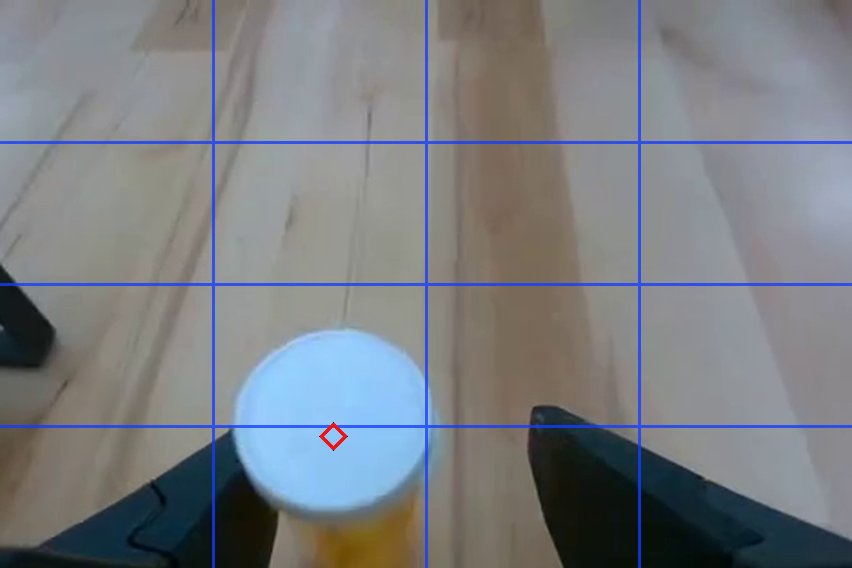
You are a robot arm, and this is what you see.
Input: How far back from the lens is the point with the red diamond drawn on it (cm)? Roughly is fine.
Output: 8 cm.
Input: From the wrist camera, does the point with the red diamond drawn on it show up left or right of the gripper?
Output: Left.
